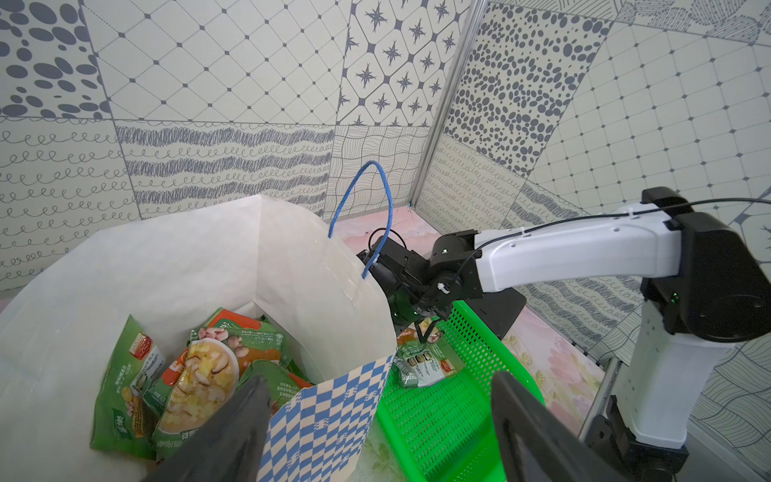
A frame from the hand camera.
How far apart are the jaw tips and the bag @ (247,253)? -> 35.1 centimeters
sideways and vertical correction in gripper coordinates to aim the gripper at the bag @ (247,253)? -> left 19.1 centimeters, then down 11.0 centimeters
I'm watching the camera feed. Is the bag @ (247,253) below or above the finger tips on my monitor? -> above
